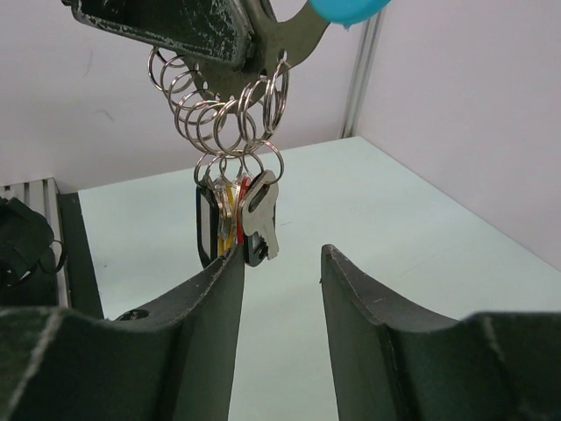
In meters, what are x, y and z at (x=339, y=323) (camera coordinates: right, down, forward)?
(0.016, 0.031, 0.097)

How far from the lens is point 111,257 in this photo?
0.525m

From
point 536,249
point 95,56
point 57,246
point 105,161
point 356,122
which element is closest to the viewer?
point 57,246

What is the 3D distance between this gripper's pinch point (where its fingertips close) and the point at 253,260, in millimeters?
24

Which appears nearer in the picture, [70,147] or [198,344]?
[198,344]

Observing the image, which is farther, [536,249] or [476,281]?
[536,249]

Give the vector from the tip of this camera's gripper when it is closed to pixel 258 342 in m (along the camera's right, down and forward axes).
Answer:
(-0.032, 0.148, 0.287)

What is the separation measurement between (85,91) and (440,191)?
74.5cm

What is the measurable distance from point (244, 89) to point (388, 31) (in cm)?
80.2

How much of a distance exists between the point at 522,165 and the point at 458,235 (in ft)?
0.554

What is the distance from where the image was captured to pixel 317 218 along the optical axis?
0.650 m

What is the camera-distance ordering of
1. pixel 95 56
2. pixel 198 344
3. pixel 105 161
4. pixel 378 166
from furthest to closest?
pixel 378 166, pixel 105 161, pixel 95 56, pixel 198 344

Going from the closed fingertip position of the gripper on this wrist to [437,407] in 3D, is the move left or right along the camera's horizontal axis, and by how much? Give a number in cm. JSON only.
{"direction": "right", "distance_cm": 2.1}

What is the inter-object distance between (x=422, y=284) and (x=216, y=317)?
516 mm

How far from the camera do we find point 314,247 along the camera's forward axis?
0.586m

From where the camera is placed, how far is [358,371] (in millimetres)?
74

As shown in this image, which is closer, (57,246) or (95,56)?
(57,246)

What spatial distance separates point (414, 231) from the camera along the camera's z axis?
648mm

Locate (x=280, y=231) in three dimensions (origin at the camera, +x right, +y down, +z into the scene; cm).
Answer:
(-0.8, 3.2, 61.2)

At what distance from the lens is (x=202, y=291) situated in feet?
0.302

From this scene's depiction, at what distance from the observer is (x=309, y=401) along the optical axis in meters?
0.385

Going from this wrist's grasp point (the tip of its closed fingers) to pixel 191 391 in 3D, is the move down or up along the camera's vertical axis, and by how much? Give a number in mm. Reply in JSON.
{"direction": "down", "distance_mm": 20}

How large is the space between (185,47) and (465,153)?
0.710 m

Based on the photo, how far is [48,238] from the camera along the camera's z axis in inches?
15.77

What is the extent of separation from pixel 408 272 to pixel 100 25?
1.755 feet

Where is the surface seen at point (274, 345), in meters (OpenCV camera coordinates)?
(-0.012, 0.169, 0.436)

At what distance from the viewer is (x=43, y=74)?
56.3cm
